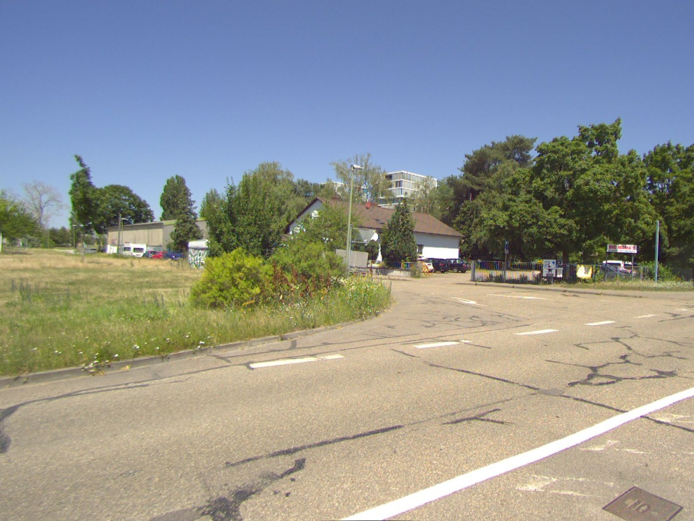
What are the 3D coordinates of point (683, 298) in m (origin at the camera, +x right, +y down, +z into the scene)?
(15.00, 1.61, 18.16)

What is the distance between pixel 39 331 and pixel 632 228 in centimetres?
3096

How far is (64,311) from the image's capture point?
8.61 metres

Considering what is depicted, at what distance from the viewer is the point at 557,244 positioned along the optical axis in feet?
84.9

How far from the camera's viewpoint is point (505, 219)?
2810 cm

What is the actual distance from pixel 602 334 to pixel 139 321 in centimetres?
958

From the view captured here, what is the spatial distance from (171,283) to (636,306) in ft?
55.9

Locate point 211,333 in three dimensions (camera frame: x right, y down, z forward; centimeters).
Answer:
(-228, 118, 734)

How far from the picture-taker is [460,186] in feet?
226

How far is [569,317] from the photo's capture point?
11.6 m

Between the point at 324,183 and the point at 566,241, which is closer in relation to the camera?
the point at 566,241

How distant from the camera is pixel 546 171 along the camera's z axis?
2550 centimetres

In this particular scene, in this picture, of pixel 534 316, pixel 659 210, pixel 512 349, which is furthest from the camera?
pixel 659 210

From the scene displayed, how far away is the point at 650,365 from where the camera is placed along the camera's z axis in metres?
6.29

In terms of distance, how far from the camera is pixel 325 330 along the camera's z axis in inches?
354

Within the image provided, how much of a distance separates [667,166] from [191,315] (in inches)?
1305

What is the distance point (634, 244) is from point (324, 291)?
27.2m

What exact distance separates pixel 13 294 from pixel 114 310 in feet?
12.7

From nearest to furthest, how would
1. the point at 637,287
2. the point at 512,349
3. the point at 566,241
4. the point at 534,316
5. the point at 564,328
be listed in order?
the point at 512,349
the point at 564,328
the point at 534,316
the point at 637,287
the point at 566,241

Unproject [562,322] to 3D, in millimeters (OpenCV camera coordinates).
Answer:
(5606, 1557, 10797)

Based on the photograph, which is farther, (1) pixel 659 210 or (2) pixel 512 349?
(1) pixel 659 210

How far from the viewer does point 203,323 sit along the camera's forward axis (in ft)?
25.1

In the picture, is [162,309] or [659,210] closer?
[162,309]
